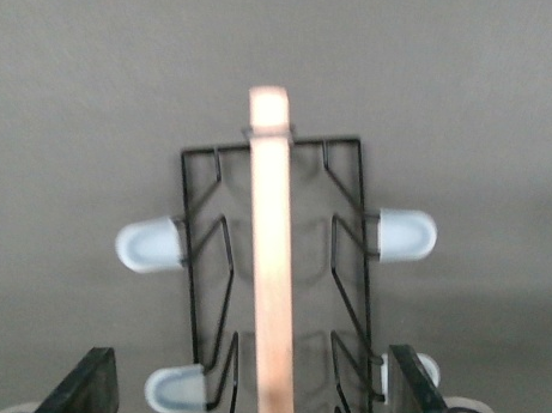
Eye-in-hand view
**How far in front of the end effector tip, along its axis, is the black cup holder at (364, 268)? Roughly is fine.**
18 cm

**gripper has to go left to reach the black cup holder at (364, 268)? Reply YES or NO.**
NO

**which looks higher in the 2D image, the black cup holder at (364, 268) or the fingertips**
the black cup holder at (364, 268)

